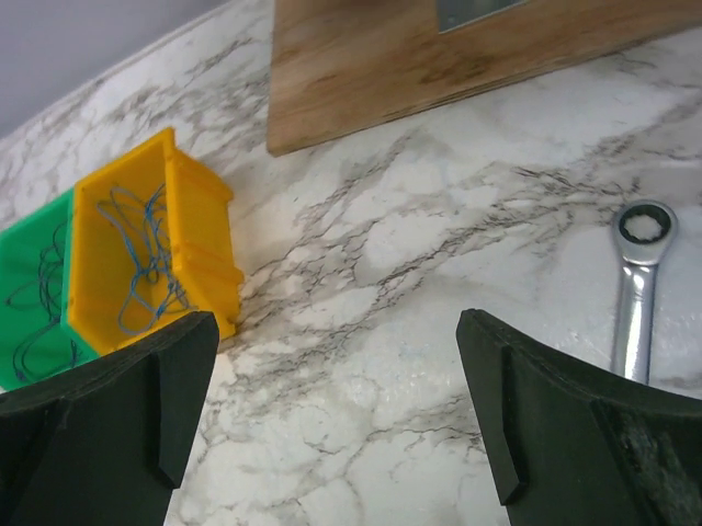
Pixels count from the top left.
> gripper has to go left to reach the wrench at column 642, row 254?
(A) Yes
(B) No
(B)
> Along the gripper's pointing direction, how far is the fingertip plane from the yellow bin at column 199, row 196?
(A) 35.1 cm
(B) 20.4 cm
(B)
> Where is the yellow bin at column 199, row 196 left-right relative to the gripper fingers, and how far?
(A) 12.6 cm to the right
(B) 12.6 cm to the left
(B)
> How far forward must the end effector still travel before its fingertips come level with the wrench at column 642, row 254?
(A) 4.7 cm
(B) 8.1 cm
(B)
